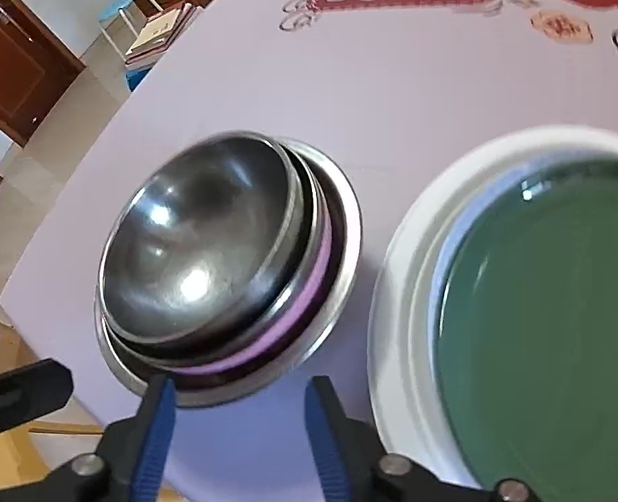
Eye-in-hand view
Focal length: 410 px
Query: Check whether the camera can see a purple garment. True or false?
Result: False
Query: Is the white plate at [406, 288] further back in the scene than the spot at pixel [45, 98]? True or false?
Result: False
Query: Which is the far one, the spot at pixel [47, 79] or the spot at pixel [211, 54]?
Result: The spot at pixel [47, 79]
